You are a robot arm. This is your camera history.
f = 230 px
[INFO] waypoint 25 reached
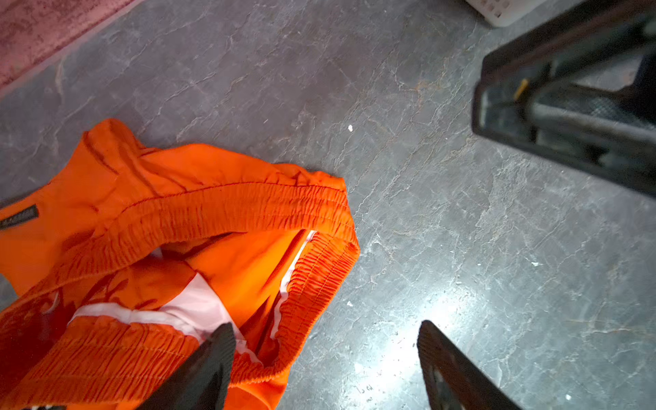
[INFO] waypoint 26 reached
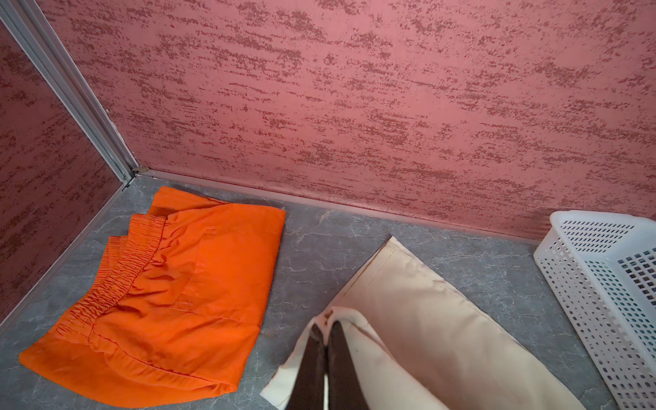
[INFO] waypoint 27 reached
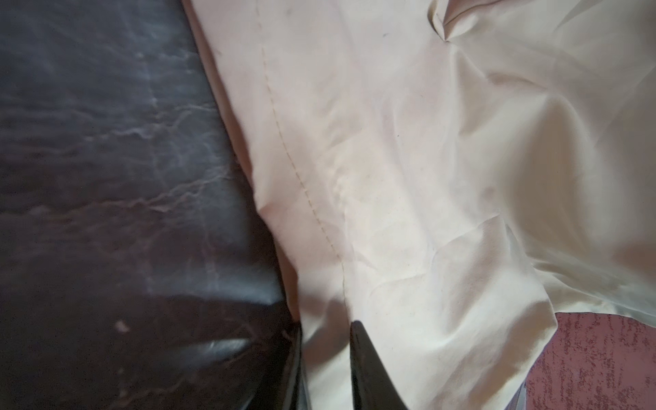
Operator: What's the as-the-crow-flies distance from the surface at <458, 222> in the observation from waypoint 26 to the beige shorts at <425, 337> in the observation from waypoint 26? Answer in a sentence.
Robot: It comes to 0.28 metres.
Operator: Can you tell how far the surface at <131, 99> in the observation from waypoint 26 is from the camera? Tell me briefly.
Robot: Approximately 0.42 metres.
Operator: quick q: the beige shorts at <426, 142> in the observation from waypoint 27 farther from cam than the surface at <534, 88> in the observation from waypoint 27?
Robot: No
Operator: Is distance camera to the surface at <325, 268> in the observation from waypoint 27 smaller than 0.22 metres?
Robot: Yes
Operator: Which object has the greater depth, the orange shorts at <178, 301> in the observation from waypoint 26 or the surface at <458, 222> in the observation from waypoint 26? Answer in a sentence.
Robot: The surface at <458, 222> in the observation from waypoint 26 is further away.
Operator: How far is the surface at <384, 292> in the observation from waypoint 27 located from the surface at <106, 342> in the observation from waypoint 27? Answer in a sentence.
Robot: I get 0.11 metres.
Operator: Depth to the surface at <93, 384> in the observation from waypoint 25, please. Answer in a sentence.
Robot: The camera is 0.15 metres from the surface at <93, 384> in the observation from waypoint 25.
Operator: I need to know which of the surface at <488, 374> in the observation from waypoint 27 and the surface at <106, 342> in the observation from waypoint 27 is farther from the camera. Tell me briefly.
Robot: the surface at <488, 374> in the observation from waypoint 27
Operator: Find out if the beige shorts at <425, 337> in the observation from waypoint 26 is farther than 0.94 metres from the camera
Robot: No
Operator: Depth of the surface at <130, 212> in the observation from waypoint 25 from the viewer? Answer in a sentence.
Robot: It's roughly 0.21 metres from the lens.
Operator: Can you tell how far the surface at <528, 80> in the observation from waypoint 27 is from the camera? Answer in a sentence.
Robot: The surface at <528, 80> in the observation from waypoint 27 sits about 0.19 metres away.
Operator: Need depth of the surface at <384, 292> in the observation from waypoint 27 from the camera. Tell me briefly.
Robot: Around 0.13 metres.
